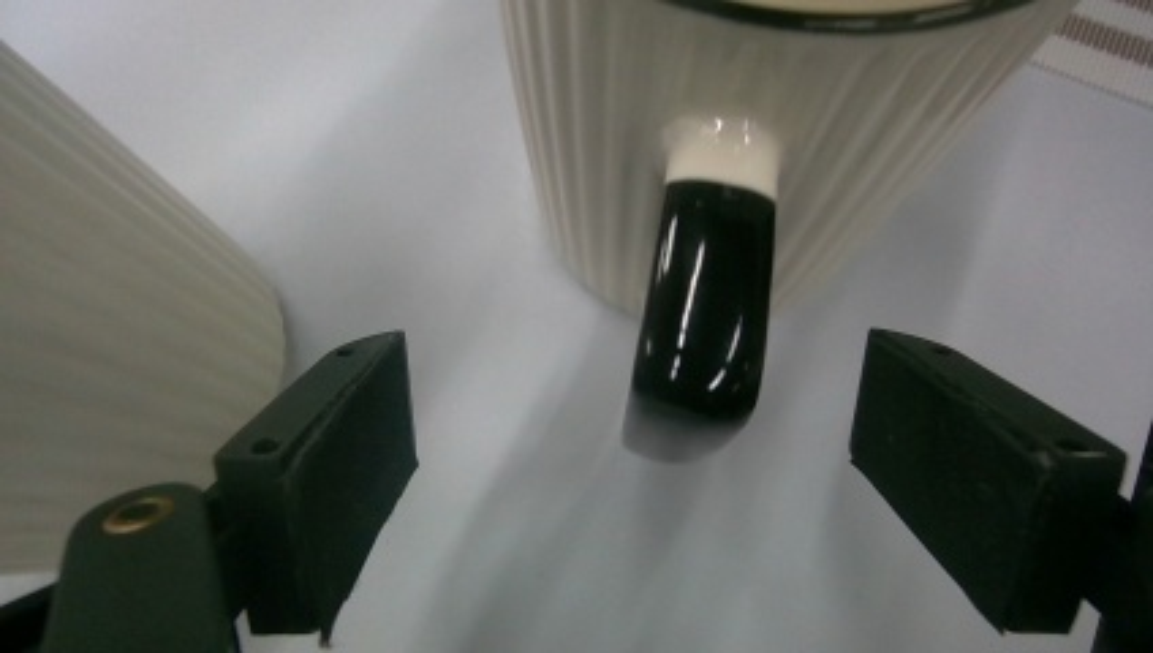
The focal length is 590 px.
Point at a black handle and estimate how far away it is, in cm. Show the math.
Position in the image: (697, 363)
Opposite edges: (690, 411), (732, 186)
Size in the image = sqrt((732 - 690)^2 + (411 - 186)^2) = 229 px
True size ≈ 2.7 cm
Depth = focal length * true size / size in the image = 590 * 2.7 / 229 = 7.0 cm
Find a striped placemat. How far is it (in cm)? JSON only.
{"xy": [1099, 50], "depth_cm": 18.0}
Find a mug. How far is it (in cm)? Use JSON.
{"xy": [738, 123], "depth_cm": 7.4}
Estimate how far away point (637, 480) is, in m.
0.139
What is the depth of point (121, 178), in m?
0.098
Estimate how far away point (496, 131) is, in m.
0.175
